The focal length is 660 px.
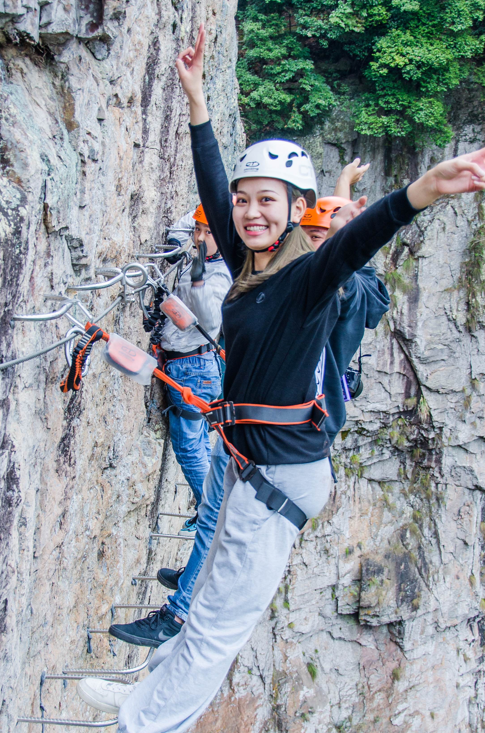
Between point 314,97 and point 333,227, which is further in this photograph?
point 314,97

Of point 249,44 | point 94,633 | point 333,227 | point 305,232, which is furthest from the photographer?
point 249,44

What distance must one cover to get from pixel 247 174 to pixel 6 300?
931 mm

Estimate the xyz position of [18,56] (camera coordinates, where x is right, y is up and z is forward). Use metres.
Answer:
(-0.76, 1.05, 2.25)

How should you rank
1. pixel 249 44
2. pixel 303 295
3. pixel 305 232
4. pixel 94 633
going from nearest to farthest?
pixel 303 295 < pixel 305 232 < pixel 94 633 < pixel 249 44

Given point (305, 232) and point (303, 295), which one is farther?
point (305, 232)

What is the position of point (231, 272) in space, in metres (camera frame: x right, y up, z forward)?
(-0.04, 0.36, 2.54)

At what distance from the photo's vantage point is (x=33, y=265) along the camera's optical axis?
225cm

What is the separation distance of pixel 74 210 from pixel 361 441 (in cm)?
938

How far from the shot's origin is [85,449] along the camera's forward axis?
3.23 m

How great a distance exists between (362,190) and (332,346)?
9061 millimetres

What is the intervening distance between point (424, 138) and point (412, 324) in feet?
9.82

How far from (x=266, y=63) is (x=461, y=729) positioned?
467 inches

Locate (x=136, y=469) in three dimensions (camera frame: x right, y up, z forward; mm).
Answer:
(-715, -697, 4396)

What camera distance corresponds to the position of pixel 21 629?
2466 millimetres

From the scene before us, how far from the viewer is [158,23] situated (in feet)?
12.7

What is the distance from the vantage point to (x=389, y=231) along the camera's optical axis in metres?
1.79

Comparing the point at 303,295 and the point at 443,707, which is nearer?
the point at 303,295

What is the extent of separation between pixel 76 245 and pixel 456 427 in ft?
31.7

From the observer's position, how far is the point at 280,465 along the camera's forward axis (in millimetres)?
2304

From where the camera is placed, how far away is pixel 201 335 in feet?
15.3

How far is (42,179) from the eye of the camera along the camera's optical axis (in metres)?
2.14

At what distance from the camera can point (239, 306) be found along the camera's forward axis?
2.33 m
